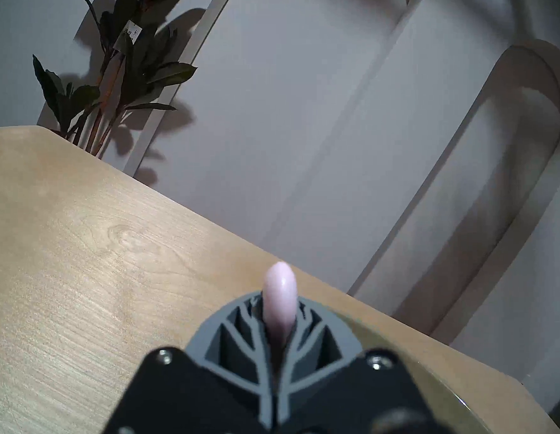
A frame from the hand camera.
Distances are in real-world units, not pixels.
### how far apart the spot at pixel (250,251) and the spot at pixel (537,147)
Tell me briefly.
About 91.0 in.

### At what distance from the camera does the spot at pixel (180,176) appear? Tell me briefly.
Roughly 69.6 in.

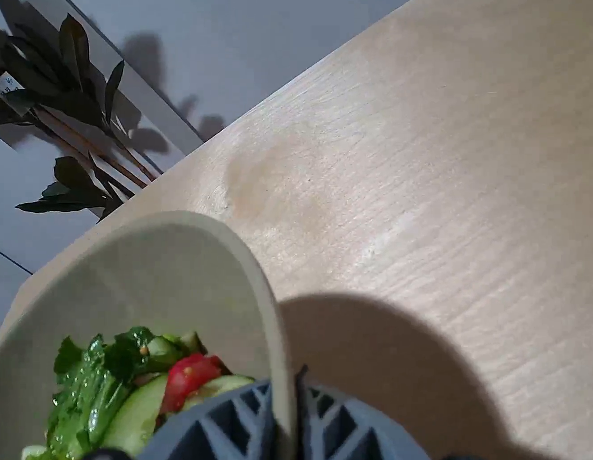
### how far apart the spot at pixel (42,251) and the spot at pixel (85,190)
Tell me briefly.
About 42.8 in.

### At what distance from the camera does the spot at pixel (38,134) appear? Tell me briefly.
Roughly 67.1 in.

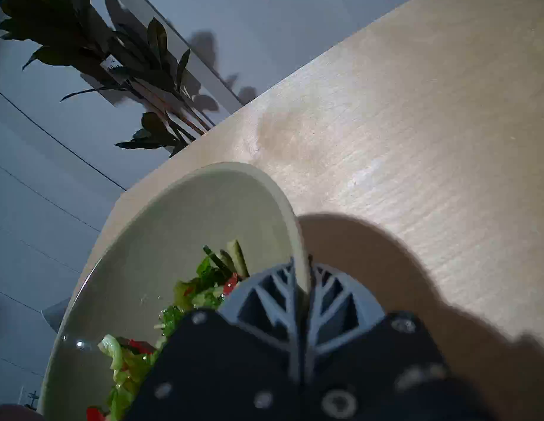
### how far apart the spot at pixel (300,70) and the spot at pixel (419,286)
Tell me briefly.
About 15.9 in.

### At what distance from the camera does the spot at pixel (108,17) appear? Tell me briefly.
Roughly 51.6 in.

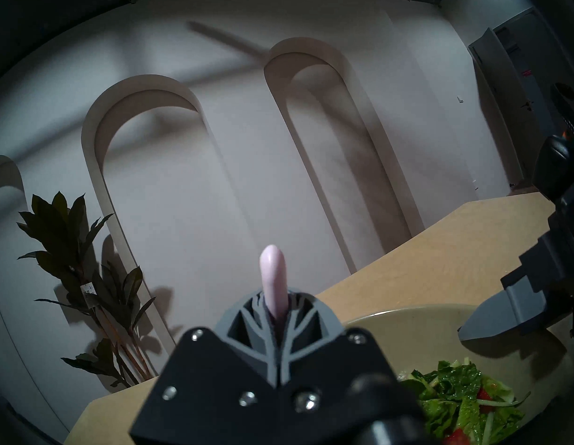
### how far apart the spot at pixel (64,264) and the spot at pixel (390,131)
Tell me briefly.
About 102.2 in.

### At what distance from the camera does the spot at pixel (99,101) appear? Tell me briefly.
Roughly 52.8 in.

